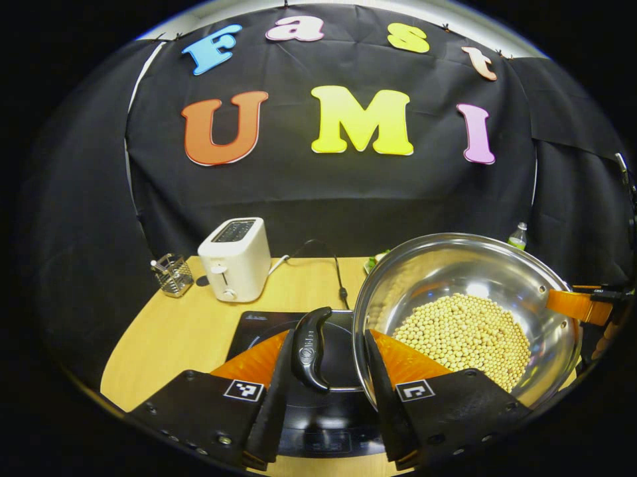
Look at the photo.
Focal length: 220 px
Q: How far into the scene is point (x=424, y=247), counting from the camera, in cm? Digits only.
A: 20.5
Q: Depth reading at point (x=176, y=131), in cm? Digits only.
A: 53.7
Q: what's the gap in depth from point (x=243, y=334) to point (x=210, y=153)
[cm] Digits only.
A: 26.8
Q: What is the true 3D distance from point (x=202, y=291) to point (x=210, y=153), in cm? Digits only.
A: 49.2
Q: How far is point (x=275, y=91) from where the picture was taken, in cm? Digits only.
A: 53.6
